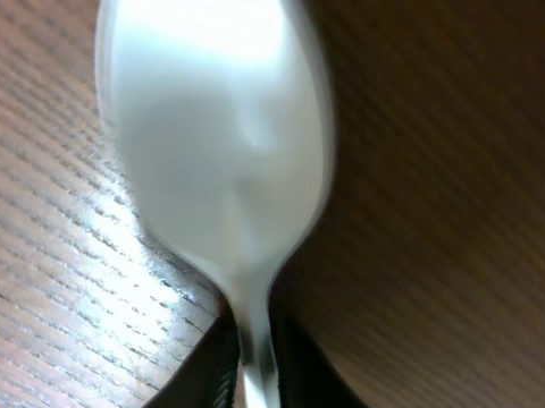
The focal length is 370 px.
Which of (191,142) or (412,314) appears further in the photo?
(412,314)

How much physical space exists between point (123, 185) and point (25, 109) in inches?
0.93

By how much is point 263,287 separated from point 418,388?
2.23 inches

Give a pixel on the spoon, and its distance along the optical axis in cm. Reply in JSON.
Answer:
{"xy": [216, 147], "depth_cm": 7.4}

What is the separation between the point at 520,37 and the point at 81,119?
0.085 meters

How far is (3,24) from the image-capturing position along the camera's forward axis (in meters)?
0.064

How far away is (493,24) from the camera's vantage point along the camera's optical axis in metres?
0.069

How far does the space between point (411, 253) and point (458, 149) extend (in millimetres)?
26

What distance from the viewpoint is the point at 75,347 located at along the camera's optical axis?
0.310ft

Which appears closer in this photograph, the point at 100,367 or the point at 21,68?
the point at 21,68

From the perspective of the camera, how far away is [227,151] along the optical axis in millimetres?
75

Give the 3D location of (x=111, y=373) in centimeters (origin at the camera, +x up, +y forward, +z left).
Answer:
(-4.7, 9.9, 4.4)

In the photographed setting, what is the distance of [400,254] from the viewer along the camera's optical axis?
8.8 cm

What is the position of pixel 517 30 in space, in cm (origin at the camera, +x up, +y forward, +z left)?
(3.2, 7.0, -4.5)

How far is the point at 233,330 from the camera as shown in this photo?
8.5cm

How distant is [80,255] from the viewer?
0.084 meters

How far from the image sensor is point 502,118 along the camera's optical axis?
0.250 feet
